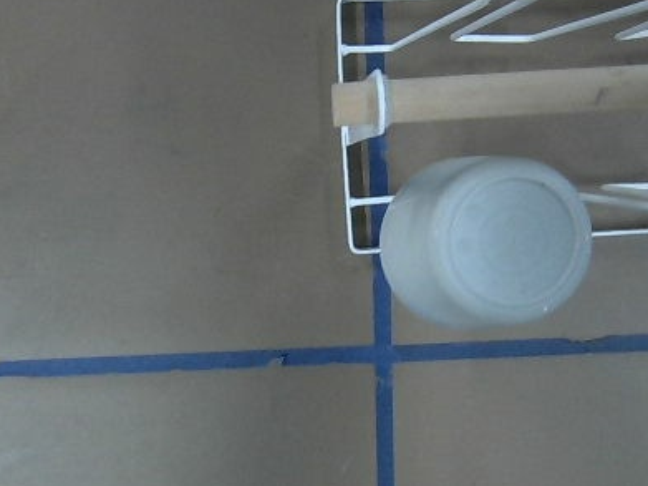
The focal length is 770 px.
### Please tell me the depth of the spot at [390, 294] as seen from the camera.
(a) 427 millimetres
(b) 700 millimetres
(c) 1149 millimetres
(a)

### distance the spot at [52, 425] and the spot at [42, 93]
(a) 121 millimetres
(b) 80 millimetres
(c) 181 millimetres
(c)

### distance camera the spot at [52, 425]
(a) 213 millimetres
(b) 106 millimetres
(c) 429 millimetres
(d) 863 millimetres
(c)

